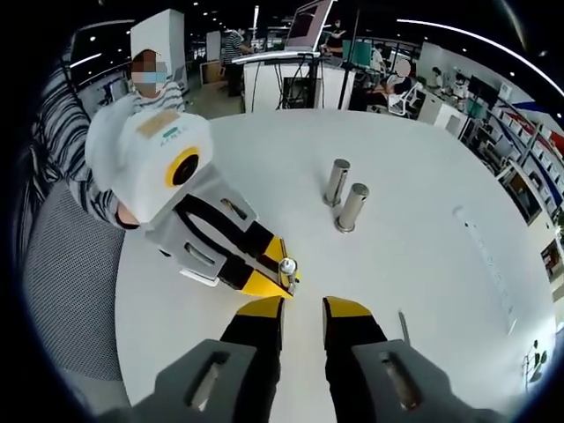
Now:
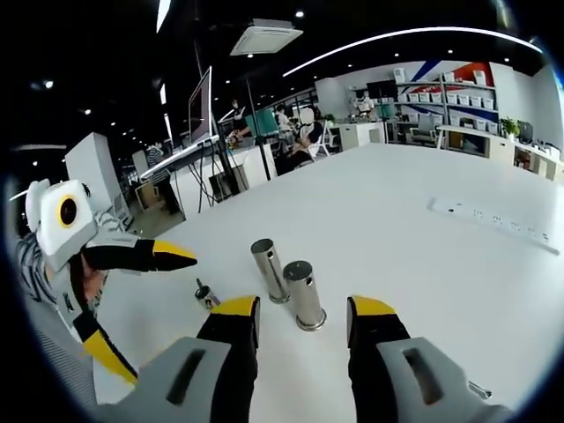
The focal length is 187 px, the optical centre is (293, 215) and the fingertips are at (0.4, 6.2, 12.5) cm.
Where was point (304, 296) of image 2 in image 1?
[355, 206]
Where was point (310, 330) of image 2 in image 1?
[340, 231]
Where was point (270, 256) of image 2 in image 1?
[344, 172]
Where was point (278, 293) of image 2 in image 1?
[331, 198]
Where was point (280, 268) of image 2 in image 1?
[345, 182]
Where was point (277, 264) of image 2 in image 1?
[343, 179]
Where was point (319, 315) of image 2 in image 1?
[351, 225]
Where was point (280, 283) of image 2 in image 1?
[337, 192]
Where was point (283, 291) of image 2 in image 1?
[335, 198]
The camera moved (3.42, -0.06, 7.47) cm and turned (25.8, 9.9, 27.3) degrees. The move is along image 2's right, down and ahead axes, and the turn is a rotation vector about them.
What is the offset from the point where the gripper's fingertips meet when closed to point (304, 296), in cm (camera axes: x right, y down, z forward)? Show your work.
Match in image 1: (355, 206)
Lens distortion: small
Without the rotation = (355, 206) rotated by (-25.8, -9.9, -27.3) degrees = (333, 269)
Parallax in x = 333 - 304 = 29 px
Pixels from centre = 333 - 293 = 40 px
Depth = (focal length * move right - pixels from centre * move ahead) / parallax = (187 * 3.42 - 40 * 7.47) / 29 = (639.54 - 298.8) / 29 = 340.74 / 29 = 11.7 cm
Right of the camera ~ 0.8 cm
Down from the camera ~ 5.4 cm
From the fingertips = (right, down, depth) - fingertips = (0.8, 5.4, 11.7) - (0.4, 6.2, 12.5) = (0.4, -0.8, -0.8) cm
Would closing now pinch that exact spot? yes
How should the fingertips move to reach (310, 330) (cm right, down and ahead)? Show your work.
Match in image 1: (340, 231)
Lens distortion: too large to triangulate
Depth by eye ~ 13.4 cm
Right of the camera ~ 1.5 cm
Down from the camera ~ 9.6 cm
From the fingertips = (right, down, depth) - fingertips = (1.5, 9.6, 13.4) - (0.4, 6.2, 12.5) = (1.1, 3.4, 0.9) cm
Would closing now pinch that exact spot? no
